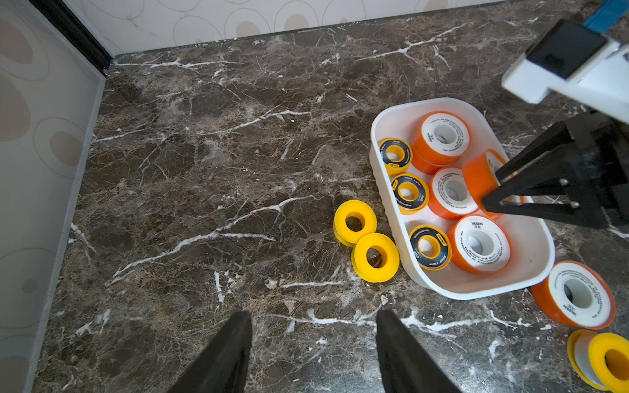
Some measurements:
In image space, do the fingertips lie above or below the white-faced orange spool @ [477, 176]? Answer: Below.
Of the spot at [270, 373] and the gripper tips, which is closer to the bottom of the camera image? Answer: The spot at [270, 373].
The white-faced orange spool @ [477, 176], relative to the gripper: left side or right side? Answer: Right.
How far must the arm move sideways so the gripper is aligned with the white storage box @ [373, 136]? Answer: Right 3.3 in.
